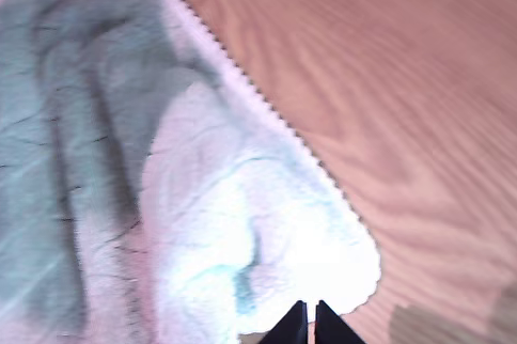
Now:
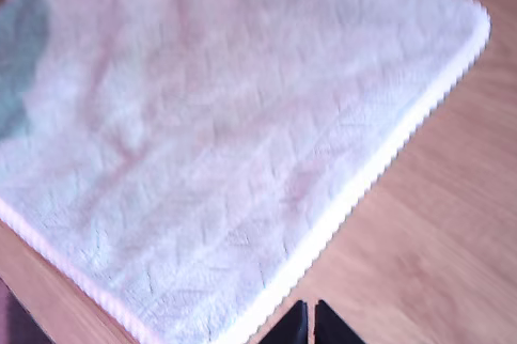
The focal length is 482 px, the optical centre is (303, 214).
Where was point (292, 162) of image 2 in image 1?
out of view
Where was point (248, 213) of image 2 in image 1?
out of view
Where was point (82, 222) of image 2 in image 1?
out of view
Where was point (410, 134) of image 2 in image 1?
out of view
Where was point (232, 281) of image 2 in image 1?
out of view
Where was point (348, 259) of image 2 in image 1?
out of view
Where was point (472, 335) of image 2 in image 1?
out of view
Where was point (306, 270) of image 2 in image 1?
out of view
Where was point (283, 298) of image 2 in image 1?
out of view
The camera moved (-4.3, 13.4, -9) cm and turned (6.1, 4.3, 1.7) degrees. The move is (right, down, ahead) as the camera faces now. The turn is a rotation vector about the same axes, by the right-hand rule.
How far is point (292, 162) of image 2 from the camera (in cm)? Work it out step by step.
Same point in image 1: out of view, so can't triangulate
Estimated depth ≈ 26.8 cm
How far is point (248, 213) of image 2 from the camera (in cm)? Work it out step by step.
Same point in image 1: out of view, so can't triangulate
Estimated depth ≈ 26.0 cm
